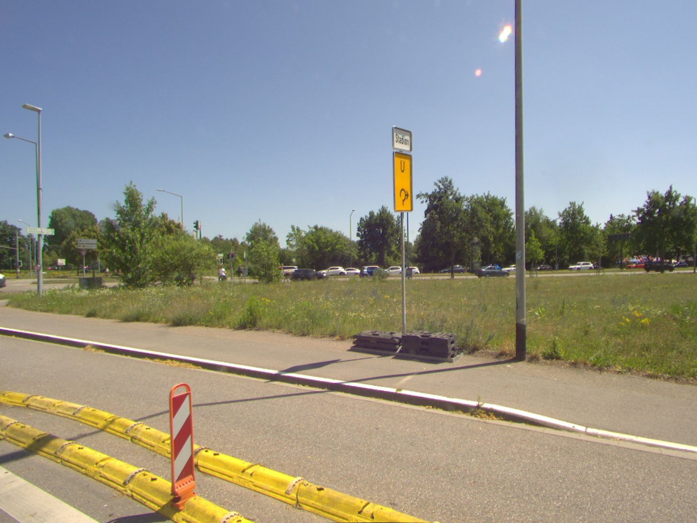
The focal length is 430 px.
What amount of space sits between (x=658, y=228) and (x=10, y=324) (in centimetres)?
6037

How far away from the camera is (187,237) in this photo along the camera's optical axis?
1153 inches

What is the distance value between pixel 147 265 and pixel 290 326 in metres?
19.5

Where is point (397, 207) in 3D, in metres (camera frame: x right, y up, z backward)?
(0.80, 0.83, -6.82)

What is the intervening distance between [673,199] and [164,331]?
198 feet

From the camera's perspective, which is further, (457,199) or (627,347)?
(457,199)

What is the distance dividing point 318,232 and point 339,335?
2356 inches

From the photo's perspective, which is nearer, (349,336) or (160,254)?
(349,336)

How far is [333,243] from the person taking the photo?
2649 inches

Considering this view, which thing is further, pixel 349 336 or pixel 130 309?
pixel 130 309

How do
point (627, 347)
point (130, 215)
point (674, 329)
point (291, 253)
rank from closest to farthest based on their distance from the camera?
point (627, 347)
point (674, 329)
point (130, 215)
point (291, 253)

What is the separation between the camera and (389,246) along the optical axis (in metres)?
72.1

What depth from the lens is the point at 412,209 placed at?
724 cm

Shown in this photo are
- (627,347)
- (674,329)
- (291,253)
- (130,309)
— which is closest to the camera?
(627,347)

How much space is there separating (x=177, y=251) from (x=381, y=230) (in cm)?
4748

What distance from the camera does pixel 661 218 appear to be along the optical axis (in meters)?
51.5

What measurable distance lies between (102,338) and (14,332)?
3.62 metres

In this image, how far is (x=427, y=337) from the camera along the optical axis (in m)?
6.66

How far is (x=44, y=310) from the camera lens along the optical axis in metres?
15.7

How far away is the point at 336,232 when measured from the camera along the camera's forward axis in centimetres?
6884

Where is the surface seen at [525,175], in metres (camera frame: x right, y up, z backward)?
(2.67, 1.25, -6.29)

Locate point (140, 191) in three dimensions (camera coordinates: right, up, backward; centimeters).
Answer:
(-1201, 392, -2581)

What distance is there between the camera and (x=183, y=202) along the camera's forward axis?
5239 centimetres
